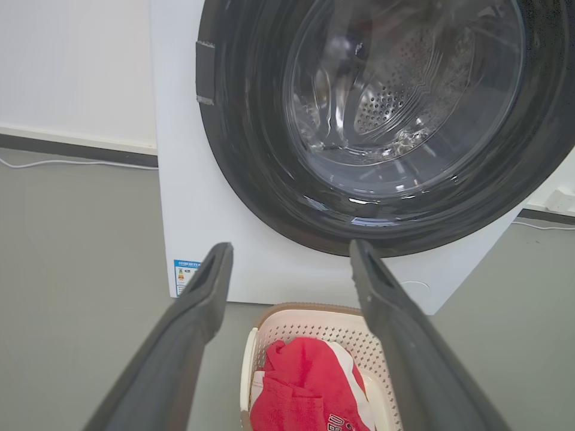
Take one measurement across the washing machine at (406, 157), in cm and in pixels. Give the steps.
Actual span ~ 55.2 cm
Edge pixels: (159, 157), (565, 157)
Span in pixels = 565 - 159 = 406 px
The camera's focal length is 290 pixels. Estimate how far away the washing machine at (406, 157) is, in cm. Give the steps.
Depth = focal length * actual span / span in pixels = 290 * 55.2 / 406 = 39.4 cm
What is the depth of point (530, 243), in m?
0.978
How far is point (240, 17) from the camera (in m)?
0.289
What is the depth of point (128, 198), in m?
0.823
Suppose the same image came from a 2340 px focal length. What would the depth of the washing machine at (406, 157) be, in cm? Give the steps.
Depth = focal length * actual span / span in pixels = 2340 * 55.2 / 406 = 318.1 cm
